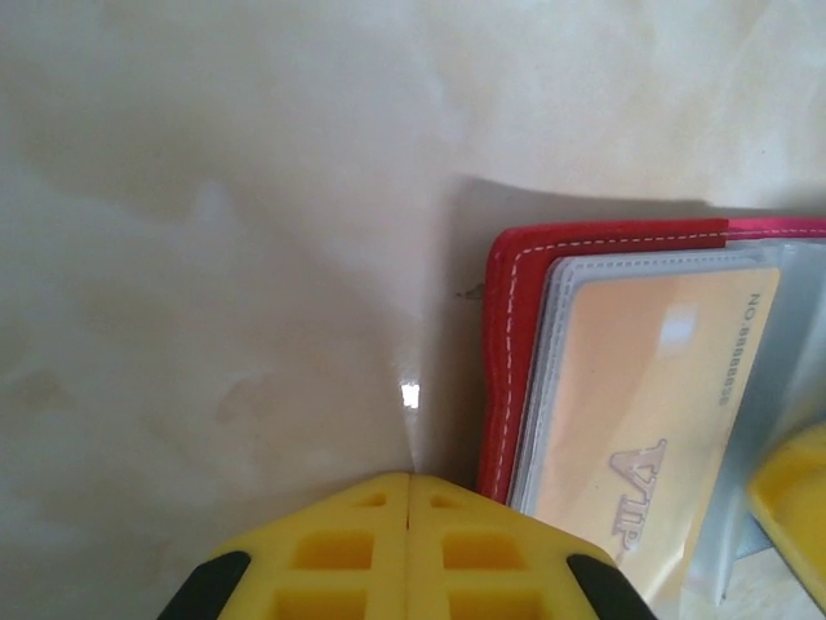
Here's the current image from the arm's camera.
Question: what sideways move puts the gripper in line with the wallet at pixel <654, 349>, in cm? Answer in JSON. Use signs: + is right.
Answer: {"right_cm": 4.6}

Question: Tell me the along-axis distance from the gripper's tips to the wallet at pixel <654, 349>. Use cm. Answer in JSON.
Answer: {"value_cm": 1.3}

